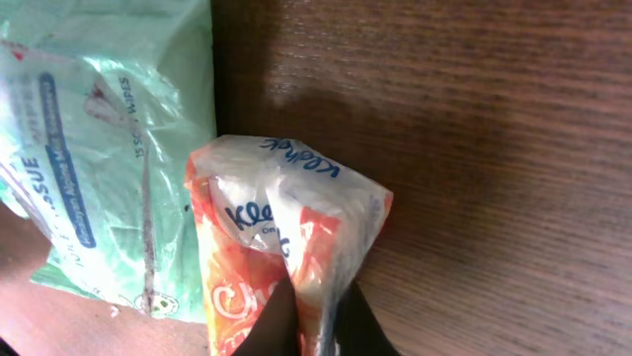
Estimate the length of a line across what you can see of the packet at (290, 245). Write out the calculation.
Physical size: about 4.3 cm
Edges: (199, 245), (370, 245)
Size in the image = 370 - 199 = 171 px
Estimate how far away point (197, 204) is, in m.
0.078
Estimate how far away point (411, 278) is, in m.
0.089
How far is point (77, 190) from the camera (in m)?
0.083
